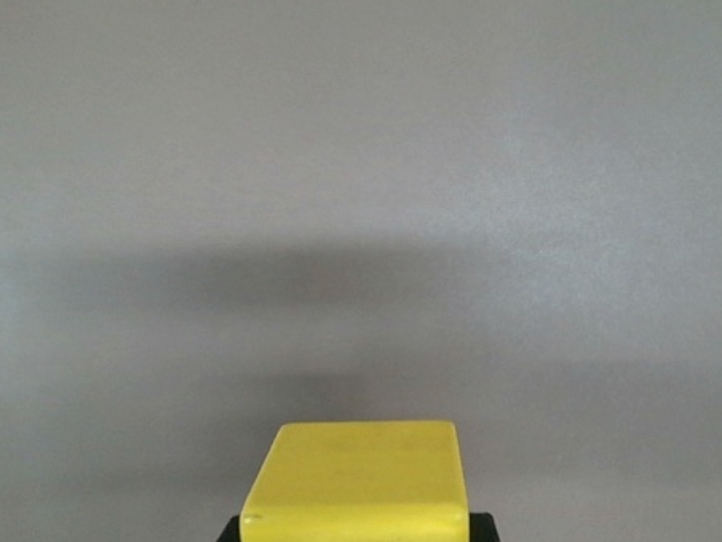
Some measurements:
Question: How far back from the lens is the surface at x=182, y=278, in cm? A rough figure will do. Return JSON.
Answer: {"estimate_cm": 28}

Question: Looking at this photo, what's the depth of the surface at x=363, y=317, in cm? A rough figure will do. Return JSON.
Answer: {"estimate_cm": 27}

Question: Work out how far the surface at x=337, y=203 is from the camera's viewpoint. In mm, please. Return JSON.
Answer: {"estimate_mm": 273}

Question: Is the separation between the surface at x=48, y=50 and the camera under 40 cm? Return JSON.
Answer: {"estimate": true}

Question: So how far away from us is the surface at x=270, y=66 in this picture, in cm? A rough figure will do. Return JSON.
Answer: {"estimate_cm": 28}

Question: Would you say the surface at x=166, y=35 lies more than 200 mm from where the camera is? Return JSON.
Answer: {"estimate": true}

